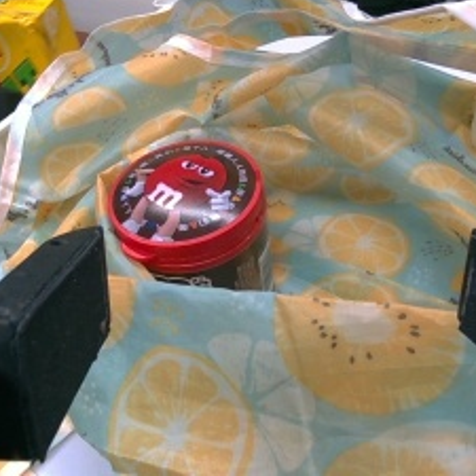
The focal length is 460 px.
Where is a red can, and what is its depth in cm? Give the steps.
Location: (189, 208)
Edges: (111, 214), (265, 214)
Span in pixels = 265 − 111 = 154 px
Real span ≈ 6.2 cm
Depth = focal length × real span ÷ span in pixels = 460 × 6.2 ÷ 154 = 18.5 cm
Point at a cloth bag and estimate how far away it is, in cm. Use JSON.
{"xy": [474, 113], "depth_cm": 17.3}
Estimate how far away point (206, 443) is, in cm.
13.1
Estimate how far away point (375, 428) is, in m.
0.120
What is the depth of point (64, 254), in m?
0.084
